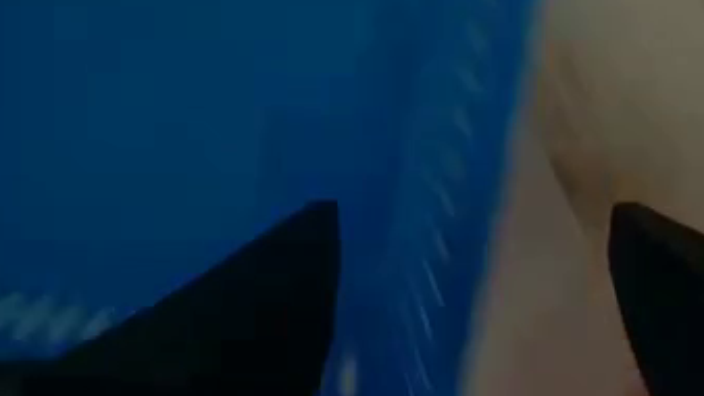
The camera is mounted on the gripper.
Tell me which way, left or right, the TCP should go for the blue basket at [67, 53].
Pretty sure it's left.
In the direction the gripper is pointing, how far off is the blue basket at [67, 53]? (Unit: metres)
0.052 metres ahead.
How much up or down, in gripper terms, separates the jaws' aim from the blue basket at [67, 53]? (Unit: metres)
0.018 metres up relative to the gripper axis.
